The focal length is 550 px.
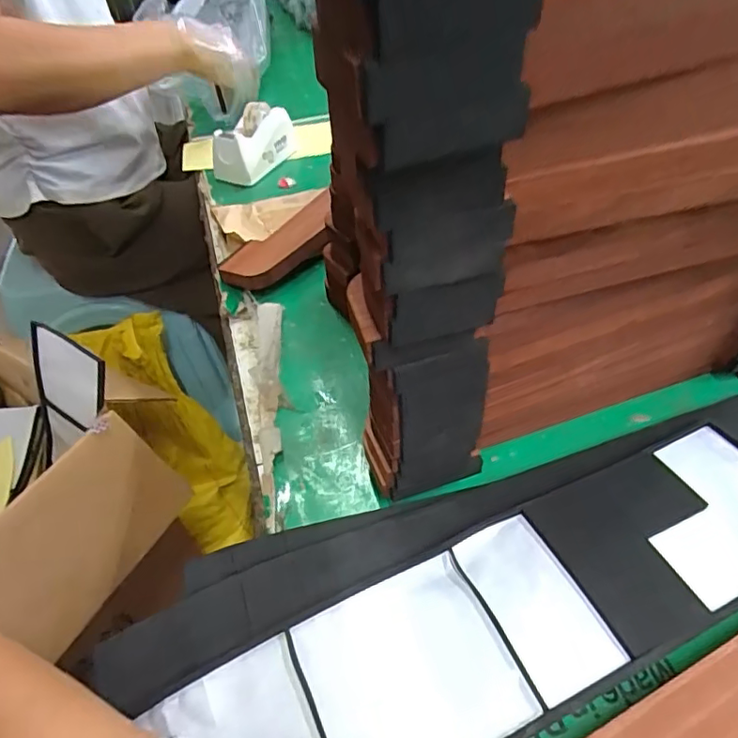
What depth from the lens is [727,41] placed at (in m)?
0.199

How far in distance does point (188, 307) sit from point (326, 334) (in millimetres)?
570

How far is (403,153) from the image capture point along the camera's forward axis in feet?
0.529

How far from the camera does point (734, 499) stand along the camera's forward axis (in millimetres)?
326

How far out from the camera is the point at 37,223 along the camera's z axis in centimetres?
78.6

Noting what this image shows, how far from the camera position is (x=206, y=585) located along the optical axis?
32.0 cm

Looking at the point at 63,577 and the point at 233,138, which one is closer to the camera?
the point at 63,577

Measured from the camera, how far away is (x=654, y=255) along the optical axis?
27.4cm

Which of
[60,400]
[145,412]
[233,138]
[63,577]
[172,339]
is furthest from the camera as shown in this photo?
[172,339]

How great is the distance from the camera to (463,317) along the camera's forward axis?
0.788 ft

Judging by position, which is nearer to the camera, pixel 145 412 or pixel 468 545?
pixel 468 545

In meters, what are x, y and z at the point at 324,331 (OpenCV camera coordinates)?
(-0.039, -0.032, 0.482)

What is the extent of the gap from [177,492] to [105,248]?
1.435 feet

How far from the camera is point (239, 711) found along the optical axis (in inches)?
10.99

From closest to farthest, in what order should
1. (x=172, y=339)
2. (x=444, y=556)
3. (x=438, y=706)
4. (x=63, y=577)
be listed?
(x=438, y=706) < (x=444, y=556) < (x=63, y=577) < (x=172, y=339)

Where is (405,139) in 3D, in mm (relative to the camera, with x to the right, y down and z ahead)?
(10, -66, 159)

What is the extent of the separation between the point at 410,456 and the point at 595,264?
0.138 m

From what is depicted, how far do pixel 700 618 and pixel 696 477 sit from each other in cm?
8.9

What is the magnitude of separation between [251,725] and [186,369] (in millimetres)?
825

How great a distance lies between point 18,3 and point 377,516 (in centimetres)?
64.5

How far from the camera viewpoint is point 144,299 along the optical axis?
0.924 meters

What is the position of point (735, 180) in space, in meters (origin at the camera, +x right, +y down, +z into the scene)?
(0.161, -0.083, 0.243)

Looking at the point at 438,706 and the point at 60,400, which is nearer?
the point at 438,706
